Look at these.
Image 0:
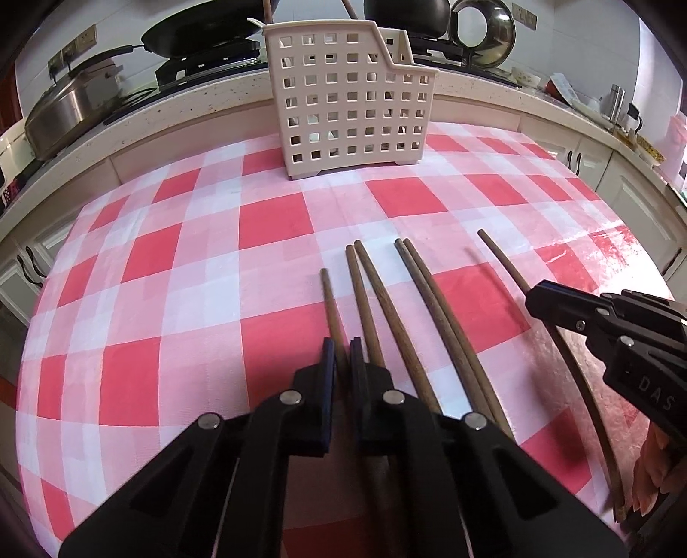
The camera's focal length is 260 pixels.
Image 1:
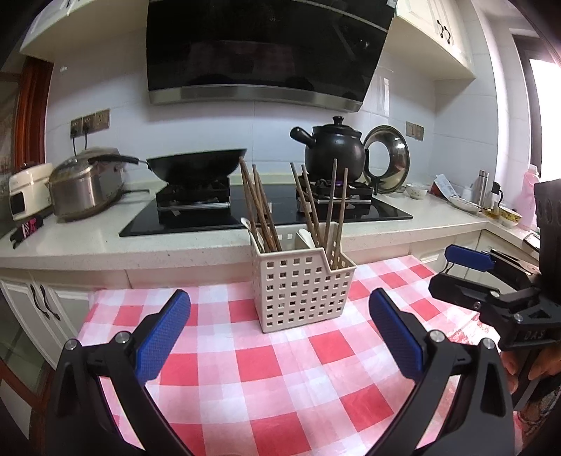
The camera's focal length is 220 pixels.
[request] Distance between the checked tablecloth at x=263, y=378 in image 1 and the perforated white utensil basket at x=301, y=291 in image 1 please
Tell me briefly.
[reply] roughly 0.135 meters
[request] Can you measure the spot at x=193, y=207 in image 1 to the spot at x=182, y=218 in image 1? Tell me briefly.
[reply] Straight line: 0.073 meters.
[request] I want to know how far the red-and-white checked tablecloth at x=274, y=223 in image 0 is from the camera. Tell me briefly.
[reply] It's roughly 0.196 meters from the lens.
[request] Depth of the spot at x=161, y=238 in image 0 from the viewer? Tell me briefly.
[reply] The depth is 0.193 meters.
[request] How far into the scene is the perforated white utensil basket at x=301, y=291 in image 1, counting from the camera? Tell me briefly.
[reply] It's roughly 0.295 meters from the lens.
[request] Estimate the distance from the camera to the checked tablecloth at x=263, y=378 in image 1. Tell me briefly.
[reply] Somewhere near 0.237 meters.
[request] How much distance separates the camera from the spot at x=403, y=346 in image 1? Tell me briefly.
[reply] It's about 0.066 meters away.
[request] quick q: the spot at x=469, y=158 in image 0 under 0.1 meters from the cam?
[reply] no
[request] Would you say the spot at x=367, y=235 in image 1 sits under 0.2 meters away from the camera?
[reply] no
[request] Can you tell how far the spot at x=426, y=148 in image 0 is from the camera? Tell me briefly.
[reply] Approximately 0.284 meters.
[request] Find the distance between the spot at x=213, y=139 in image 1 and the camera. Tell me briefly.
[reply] About 0.834 meters from the camera.
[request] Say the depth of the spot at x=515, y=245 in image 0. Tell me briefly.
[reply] Maybe 0.181 meters.
